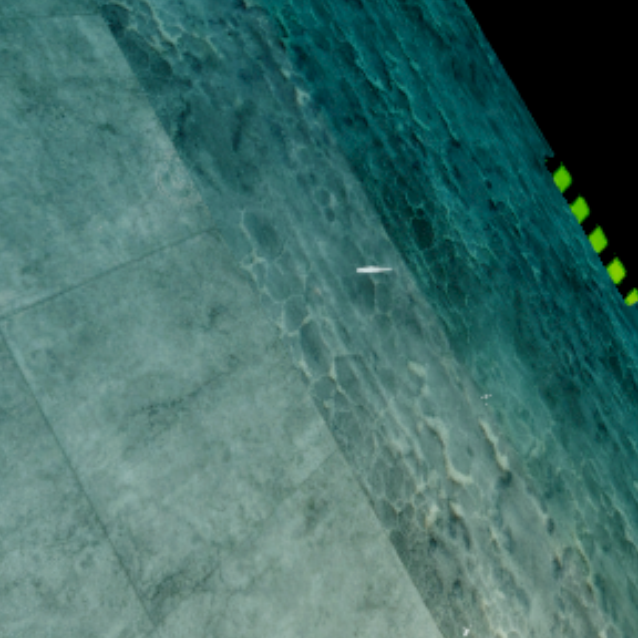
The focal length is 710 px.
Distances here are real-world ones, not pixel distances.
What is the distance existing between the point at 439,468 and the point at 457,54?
18.5 ft

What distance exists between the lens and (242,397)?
332 centimetres

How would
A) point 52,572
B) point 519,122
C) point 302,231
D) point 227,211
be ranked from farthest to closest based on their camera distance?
1. point 519,122
2. point 302,231
3. point 227,211
4. point 52,572

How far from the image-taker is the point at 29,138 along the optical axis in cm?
293

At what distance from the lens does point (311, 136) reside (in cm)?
542

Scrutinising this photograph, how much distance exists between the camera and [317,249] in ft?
16.3

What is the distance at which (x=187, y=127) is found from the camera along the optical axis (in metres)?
4.39

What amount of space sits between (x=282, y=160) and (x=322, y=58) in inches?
60.6

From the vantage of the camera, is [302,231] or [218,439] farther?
[302,231]

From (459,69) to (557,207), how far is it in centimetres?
218

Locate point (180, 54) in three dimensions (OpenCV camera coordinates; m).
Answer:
(-0.94, -1.81, 4.59)

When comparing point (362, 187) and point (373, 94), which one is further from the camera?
point (373, 94)

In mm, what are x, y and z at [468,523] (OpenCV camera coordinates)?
(1012, 1350, 5135)

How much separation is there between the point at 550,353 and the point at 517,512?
207cm

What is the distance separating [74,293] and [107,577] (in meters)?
1.06

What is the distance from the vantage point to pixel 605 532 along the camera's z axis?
21.7 ft

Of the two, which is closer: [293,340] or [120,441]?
[120,441]

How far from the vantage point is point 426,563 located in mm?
4655

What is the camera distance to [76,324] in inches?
112

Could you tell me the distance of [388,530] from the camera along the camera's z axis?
450cm

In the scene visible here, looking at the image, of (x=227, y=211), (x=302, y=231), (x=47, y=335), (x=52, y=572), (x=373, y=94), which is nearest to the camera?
(x=52, y=572)

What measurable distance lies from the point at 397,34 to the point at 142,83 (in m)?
4.12

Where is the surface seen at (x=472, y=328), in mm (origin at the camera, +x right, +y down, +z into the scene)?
(1315, 44, 6211)
